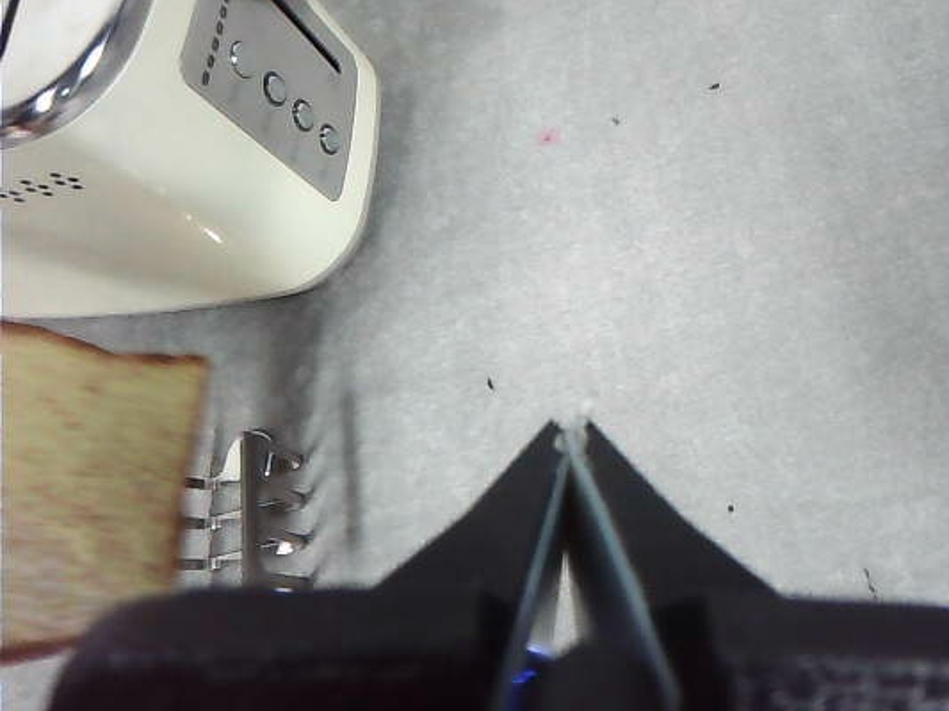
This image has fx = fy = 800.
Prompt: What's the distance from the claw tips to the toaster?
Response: I estimate 23 centimeters.

